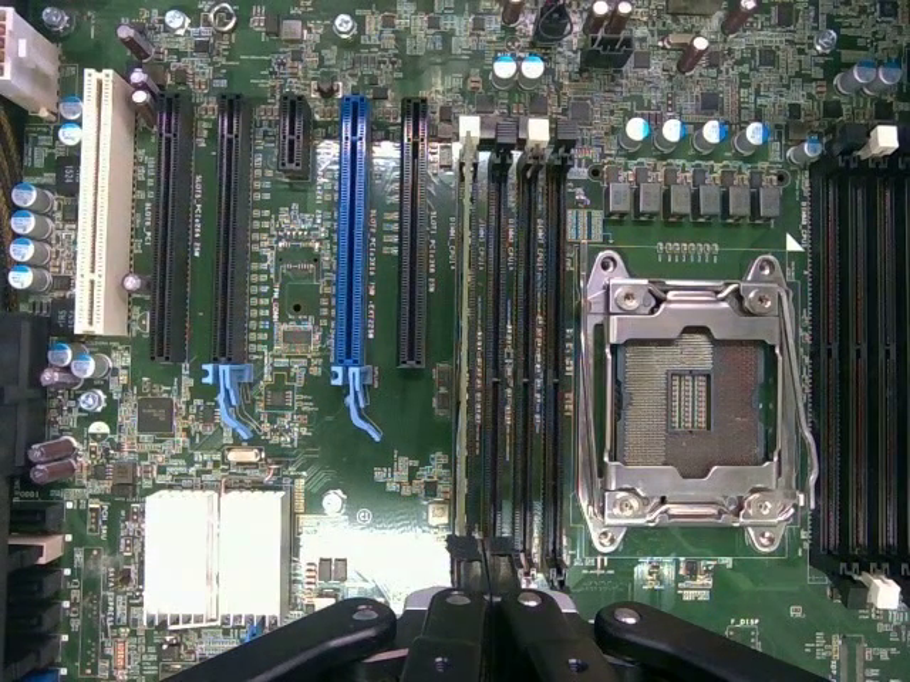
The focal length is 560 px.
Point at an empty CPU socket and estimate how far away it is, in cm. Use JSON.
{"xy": [693, 388], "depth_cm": 19.1}
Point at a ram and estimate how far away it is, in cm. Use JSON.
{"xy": [467, 341], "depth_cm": 18.9}
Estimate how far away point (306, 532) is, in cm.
19.0
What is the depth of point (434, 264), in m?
0.193
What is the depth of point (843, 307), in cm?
19.3
